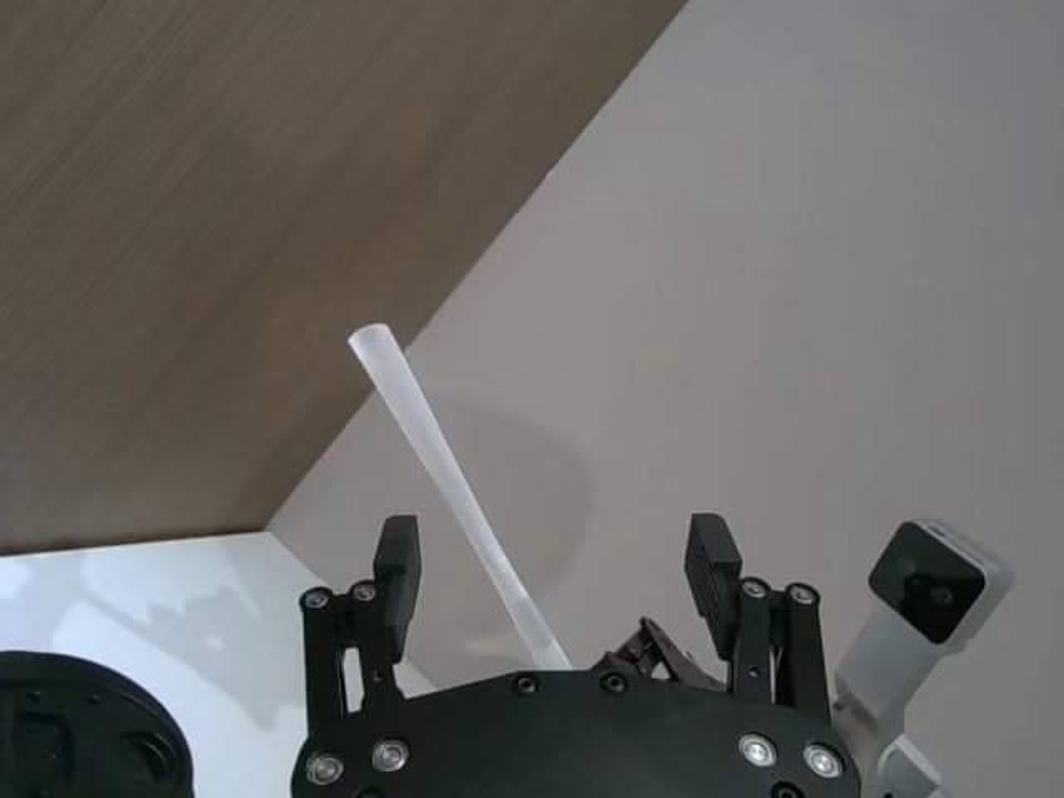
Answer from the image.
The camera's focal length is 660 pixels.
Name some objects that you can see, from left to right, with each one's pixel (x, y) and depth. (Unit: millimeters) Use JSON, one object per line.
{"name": "black round device", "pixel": [70, 727], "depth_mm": 187}
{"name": "white camera", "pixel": [933, 587], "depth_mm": 274}

